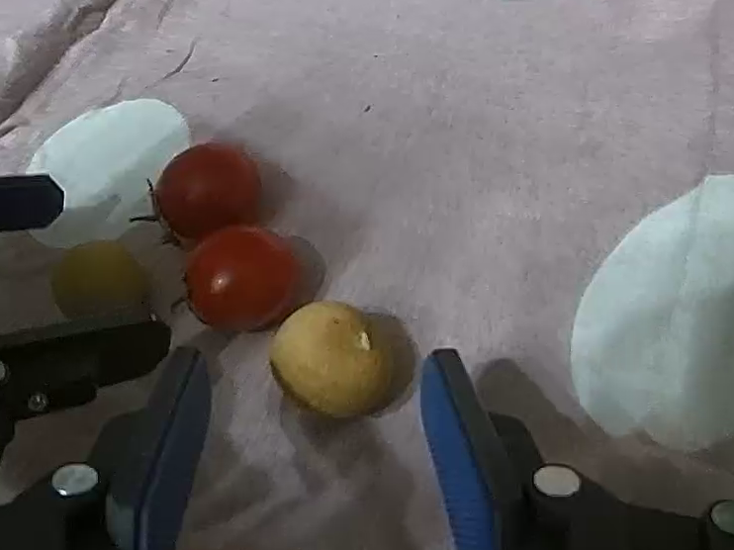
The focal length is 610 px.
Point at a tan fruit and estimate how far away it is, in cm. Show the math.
Location: (331, 373)
Edge pixels: (295, 312), (367, 412)
Apparent span = √((367 − 295)² + (412 − 312)²) = 123 px
Physical span ≈ 2.8 cm
Distance from the camera = focal length × physical span ÷ apparent span = 610 × 2.8 ÷ 123 = 13.9 cm
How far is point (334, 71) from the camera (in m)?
0.218
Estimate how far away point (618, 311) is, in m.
0.131
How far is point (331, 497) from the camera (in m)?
0.128
